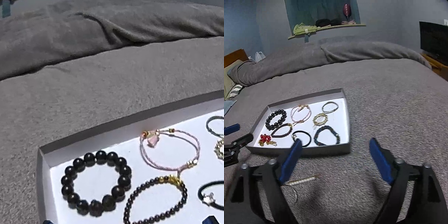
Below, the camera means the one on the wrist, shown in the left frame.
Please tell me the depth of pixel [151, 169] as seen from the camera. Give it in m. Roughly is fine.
0.25
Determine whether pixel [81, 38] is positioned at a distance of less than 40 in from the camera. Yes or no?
Yes.
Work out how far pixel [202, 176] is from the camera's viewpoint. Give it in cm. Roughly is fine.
23
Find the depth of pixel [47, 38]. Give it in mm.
648
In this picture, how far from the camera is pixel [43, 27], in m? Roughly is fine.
0.69
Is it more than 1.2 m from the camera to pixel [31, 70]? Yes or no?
No.
